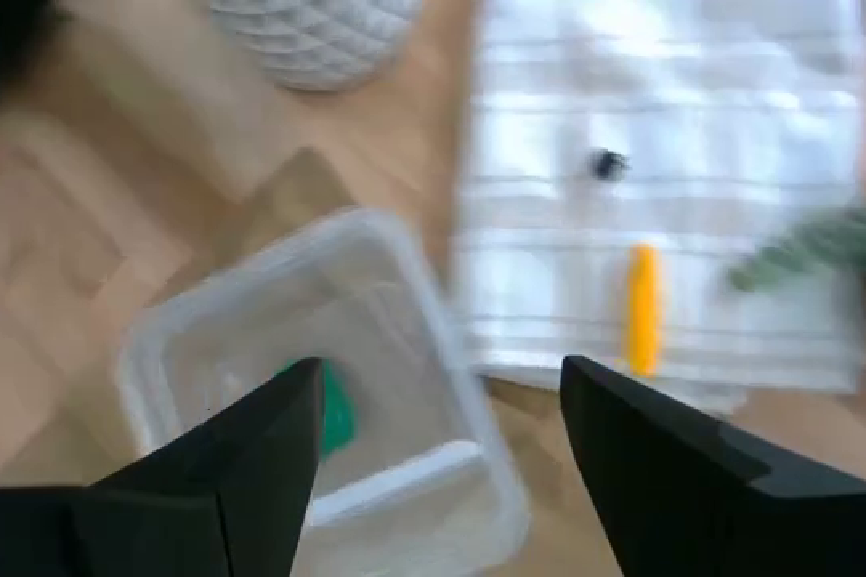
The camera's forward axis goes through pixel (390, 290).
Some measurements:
Along the camera's axes (x right, y down, z forward), how many mm is the slim yellow-orange toy vegetable from the gripper's fingertips in x, in y, and in z? Make each value positive if it lies on that axis's positive side of the fingertips. -> [112, -17, 150]
